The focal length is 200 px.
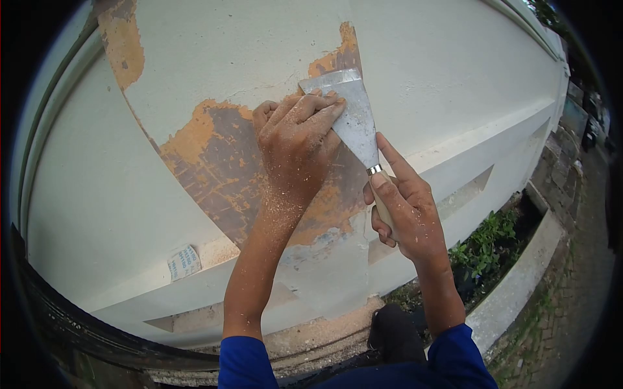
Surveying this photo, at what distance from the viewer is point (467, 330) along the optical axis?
0.21m

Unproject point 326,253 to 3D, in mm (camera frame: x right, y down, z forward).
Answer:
(24, 124, 475)

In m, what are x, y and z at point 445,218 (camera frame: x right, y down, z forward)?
(0.658, 0.080, 0.869)

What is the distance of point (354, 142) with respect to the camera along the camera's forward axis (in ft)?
0.66

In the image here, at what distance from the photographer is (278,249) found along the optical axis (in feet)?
0.77

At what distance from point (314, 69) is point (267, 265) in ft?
0.80

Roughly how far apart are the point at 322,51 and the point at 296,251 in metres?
0.37

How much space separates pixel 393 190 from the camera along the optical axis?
180 mm

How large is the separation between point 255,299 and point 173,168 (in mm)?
213

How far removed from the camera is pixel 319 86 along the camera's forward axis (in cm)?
19.4

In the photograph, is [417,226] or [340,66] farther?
[340,66]

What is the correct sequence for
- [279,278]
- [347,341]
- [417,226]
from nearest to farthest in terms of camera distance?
[417,226], [279,278], [347,341]

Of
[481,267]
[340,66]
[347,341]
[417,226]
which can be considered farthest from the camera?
[481,267]

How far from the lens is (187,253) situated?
1.217ft

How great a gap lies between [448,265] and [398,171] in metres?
0.12

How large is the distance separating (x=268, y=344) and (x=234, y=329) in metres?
1.11

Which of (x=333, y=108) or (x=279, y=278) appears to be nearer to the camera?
(x=333, y=108)

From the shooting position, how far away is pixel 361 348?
0.97 meters

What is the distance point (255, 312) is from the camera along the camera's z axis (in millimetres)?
274

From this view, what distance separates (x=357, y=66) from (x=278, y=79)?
9.7 cm

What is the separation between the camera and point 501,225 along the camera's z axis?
5.646ft

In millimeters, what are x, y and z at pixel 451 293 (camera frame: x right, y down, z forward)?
(179, 121, 201)
